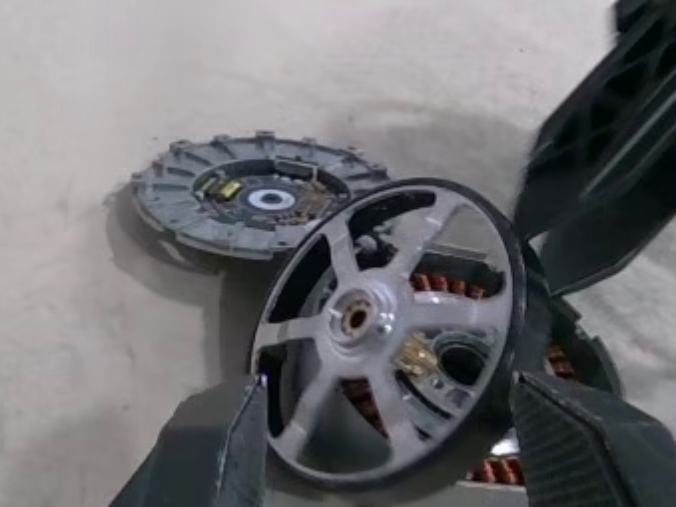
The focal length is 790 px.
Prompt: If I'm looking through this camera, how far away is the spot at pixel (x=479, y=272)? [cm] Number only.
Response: 18

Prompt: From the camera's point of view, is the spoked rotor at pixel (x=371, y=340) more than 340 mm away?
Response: no

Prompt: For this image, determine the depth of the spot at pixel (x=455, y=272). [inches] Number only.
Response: 7

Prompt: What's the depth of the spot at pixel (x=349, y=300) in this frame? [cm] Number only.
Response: 19

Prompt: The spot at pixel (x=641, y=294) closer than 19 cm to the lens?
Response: no

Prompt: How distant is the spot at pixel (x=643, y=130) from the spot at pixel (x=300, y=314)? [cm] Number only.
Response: 10

